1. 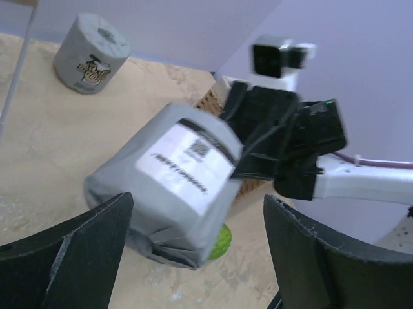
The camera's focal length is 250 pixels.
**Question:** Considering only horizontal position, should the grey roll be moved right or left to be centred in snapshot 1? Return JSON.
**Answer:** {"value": "right"}

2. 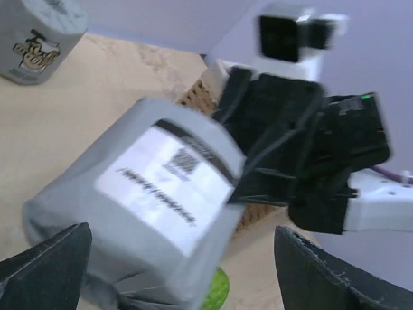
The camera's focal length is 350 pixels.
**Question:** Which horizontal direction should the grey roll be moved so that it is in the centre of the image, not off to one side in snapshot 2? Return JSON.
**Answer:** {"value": "right"}

